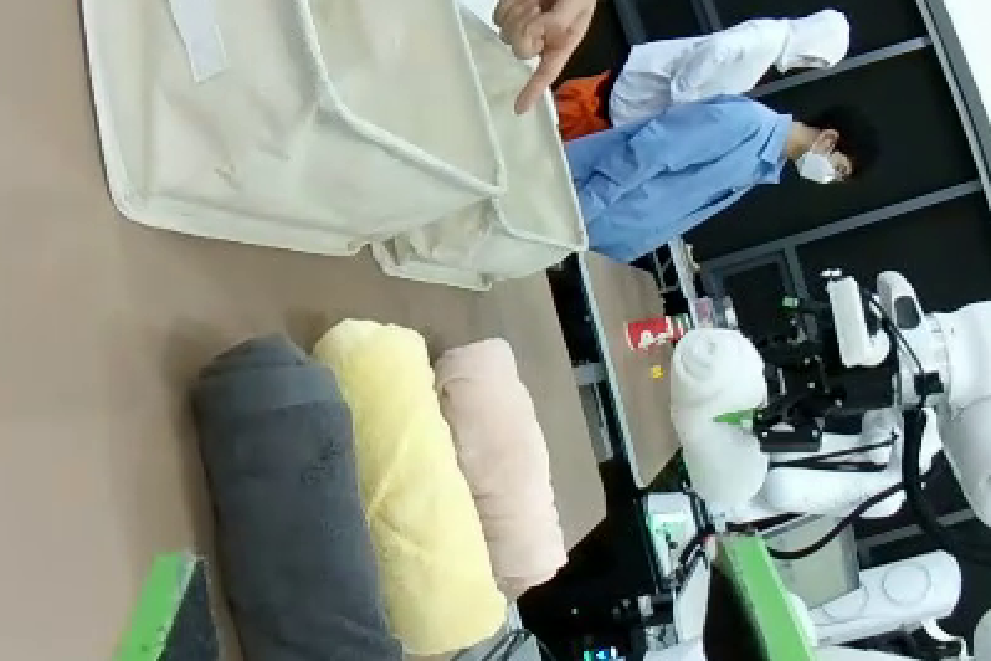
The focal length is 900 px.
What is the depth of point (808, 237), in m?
4.044
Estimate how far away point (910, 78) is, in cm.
380.0
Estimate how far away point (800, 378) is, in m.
0.772
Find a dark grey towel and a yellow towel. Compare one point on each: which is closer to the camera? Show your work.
Dark grey towel: pixel (296, 565), depth ≈ 42.4 cm
Yellow towel: pixel (440, 595), depth ≈ 54.8 cm
Depths: 42.4 < 54.8
Closer to the camera: dark grey towel
